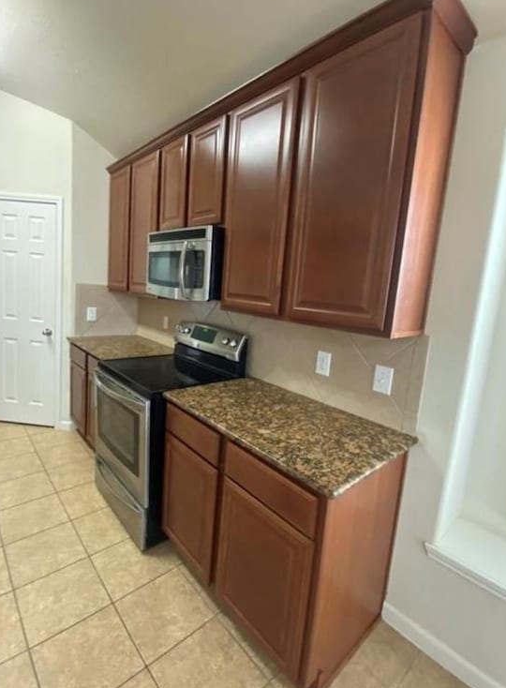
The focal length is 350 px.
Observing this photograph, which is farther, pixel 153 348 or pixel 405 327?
pixel 153 348

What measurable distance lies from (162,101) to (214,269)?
1.23m

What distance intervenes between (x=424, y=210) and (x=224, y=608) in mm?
1881

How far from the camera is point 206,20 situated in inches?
60.3

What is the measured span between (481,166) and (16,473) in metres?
3.31

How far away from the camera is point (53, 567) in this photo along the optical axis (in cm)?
182

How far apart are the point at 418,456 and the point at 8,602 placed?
194 cm

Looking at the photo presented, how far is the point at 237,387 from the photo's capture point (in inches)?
78.1

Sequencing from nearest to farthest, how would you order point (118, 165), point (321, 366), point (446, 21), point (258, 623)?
point (446, 21) → point (258, 623) → point (321, 366) → point (118, 165)

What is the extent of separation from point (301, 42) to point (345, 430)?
5.60ft

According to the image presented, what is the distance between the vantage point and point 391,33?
1147 millimetres

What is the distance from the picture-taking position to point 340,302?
1366 millimetres

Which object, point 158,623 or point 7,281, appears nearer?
point 158,623

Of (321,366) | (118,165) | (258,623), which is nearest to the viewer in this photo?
(258,623)

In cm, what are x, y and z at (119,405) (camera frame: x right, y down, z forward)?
(-78, 35, 202)

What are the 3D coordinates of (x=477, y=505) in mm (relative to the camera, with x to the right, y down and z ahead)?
(1017, 730, 1626)

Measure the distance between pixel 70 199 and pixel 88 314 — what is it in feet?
3.38

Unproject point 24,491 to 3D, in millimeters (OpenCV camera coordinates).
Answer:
(-1560, 1003, 2383)

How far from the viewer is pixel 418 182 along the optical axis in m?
1.19

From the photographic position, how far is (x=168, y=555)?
1963mm

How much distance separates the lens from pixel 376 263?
1.25m

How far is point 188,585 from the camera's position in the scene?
179cm

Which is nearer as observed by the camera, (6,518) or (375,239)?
(375,239)
